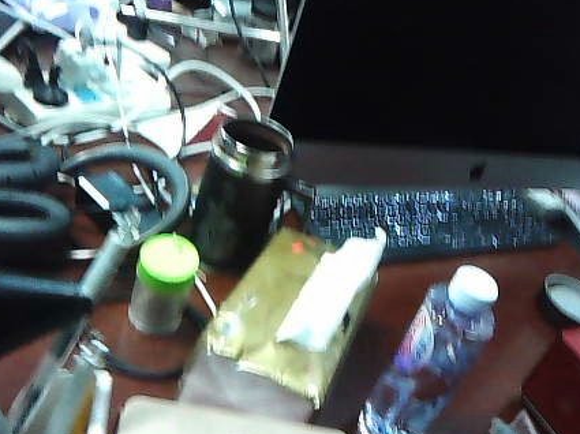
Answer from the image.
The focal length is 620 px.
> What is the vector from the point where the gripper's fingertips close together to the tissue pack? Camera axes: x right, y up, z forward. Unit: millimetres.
[-2, -69, 395]
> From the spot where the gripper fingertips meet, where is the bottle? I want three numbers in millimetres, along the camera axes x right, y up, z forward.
[110, -97, 384]
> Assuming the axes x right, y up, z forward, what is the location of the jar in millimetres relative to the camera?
[-117, -82, 524]
